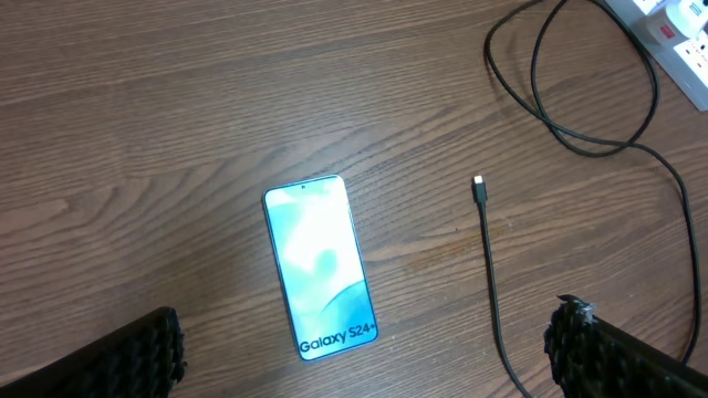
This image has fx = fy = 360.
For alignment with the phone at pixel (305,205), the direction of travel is left.
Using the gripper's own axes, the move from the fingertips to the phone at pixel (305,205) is 44 mm left, 78 mm down and 224 mm forward.
